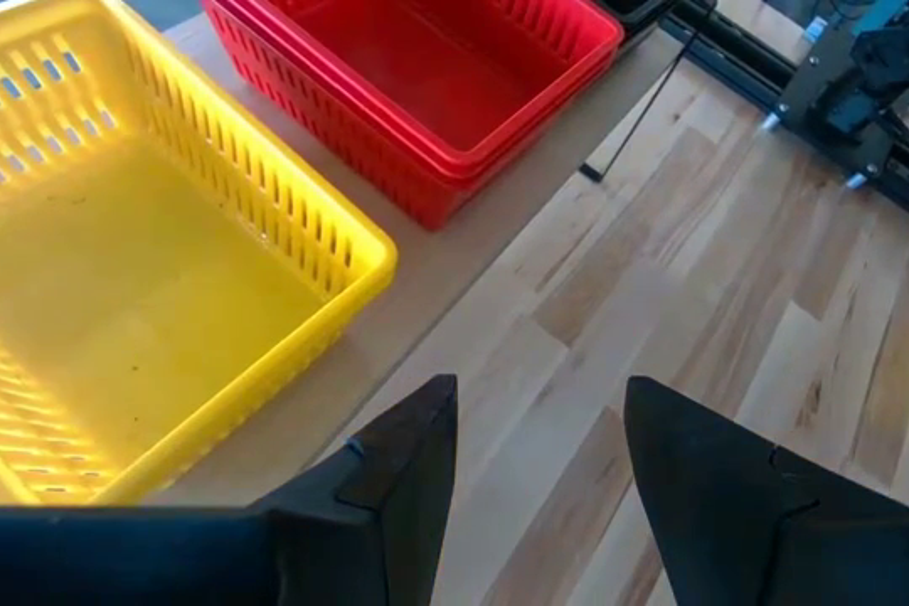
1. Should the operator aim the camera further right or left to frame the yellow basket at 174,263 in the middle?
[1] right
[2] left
[2]
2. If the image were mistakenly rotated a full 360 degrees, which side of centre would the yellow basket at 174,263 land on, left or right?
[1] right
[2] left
[2]
